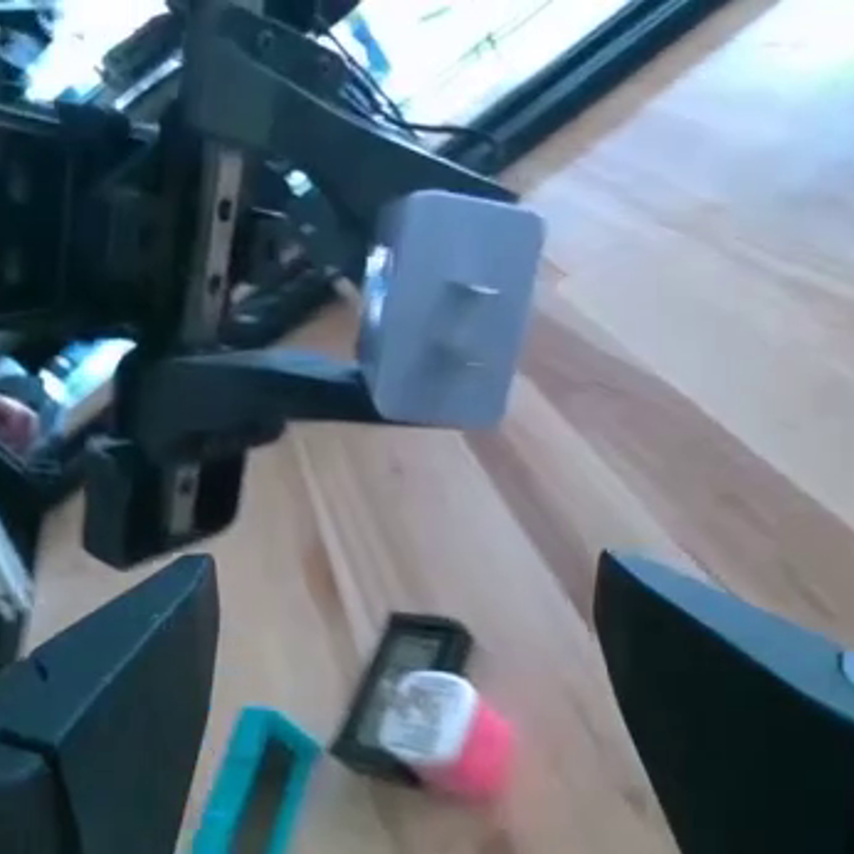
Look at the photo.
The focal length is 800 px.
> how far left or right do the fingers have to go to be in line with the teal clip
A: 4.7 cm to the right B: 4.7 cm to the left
B
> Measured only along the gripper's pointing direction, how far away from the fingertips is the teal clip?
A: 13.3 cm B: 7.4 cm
A
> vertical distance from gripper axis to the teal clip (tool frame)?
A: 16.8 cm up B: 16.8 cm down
B
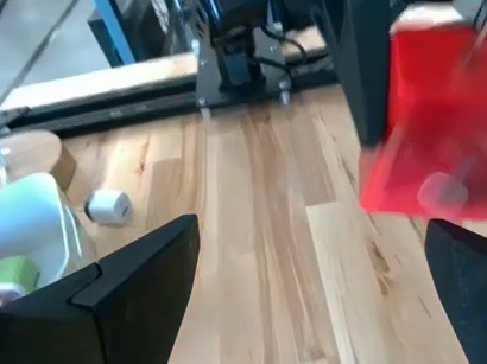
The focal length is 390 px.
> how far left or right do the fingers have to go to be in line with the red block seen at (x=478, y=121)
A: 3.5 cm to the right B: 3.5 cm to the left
A
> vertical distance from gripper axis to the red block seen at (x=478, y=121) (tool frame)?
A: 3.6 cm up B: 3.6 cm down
A
